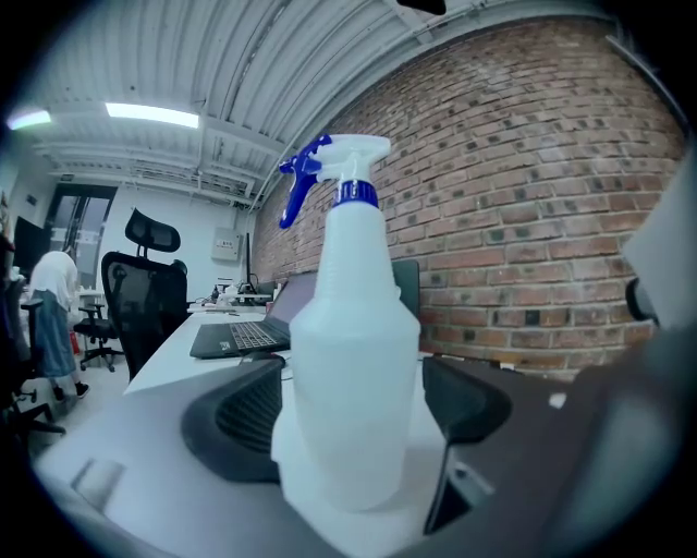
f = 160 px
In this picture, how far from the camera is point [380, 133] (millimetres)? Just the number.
713
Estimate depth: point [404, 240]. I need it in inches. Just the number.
23.4
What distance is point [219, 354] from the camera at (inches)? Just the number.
10.9
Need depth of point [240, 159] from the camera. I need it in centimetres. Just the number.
176.3
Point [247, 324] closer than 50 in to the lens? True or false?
true
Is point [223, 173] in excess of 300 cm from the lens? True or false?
false
